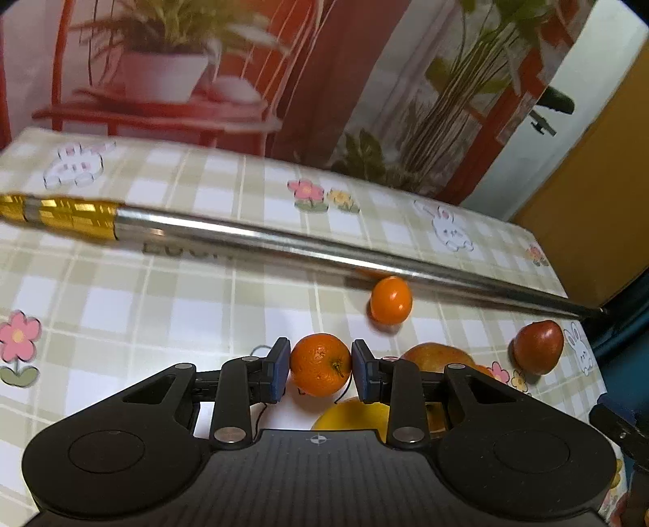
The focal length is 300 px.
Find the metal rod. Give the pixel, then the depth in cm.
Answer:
(284,239), 22.7 cm

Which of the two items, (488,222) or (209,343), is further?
(488,222)

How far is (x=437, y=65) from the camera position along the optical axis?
0.41 meters

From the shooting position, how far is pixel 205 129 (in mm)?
447

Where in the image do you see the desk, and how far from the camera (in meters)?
(122, 308), 0.172 meters

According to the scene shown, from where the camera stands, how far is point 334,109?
18.66 inches

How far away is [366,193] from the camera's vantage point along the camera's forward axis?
14.36 inches

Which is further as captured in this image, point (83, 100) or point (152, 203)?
point (83, 100)

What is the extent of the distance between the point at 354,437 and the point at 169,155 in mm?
321

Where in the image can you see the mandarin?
(321, 365)

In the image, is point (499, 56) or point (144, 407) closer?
point (144, 407)

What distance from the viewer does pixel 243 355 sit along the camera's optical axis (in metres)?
0.19

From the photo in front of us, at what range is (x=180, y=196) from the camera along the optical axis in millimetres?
250

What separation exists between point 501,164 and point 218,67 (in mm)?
1031

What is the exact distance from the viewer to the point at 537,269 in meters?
0.43

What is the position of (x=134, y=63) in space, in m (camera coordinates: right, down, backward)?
(-0.276, -0.316, -0.312)

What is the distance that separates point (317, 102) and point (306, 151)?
0.10 metres

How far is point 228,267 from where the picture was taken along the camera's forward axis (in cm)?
22.4

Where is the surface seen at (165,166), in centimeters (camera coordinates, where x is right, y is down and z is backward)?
(-15.5, -10.8, -26.9)

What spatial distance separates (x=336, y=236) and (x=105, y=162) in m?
0.26
